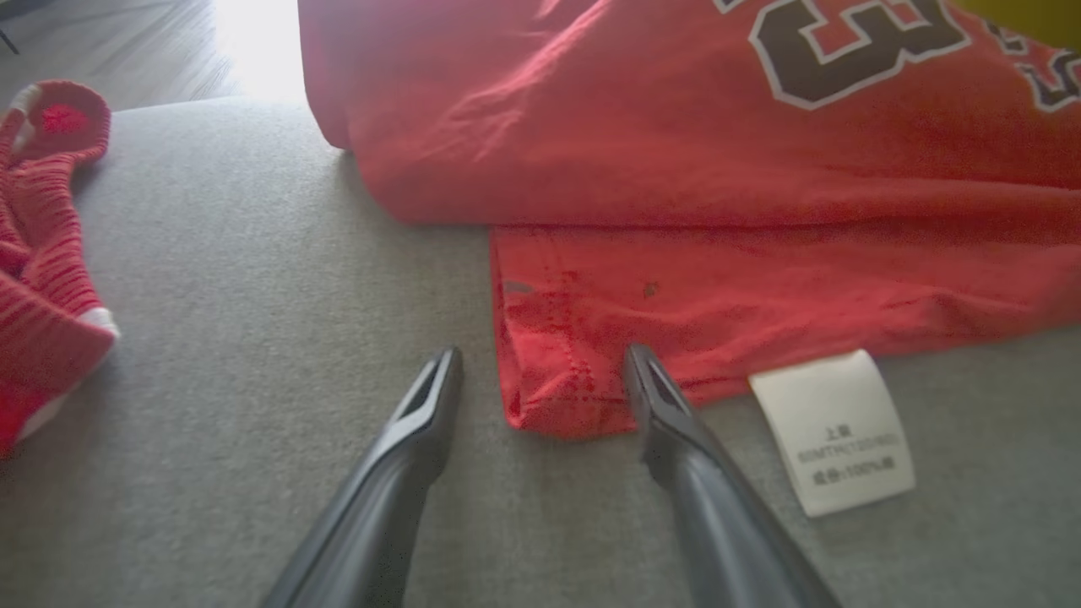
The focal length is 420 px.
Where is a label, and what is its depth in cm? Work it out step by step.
Position in the image: (831, 431)
Endpoints: (812, 362), (860, 505)
Apparent size = √((860 - 812)² + (505 - 362)²) = 151 px
True size ≈ 3.1 cm
Distance = focal length × true size / apparent size = 420 × 3.1 / 151 = 8.6 cm
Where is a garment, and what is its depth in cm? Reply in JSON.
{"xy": [675, 170], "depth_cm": 12.6}
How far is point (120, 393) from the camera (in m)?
0.102
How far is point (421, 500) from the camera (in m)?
0.075
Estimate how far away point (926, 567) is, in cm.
7.8
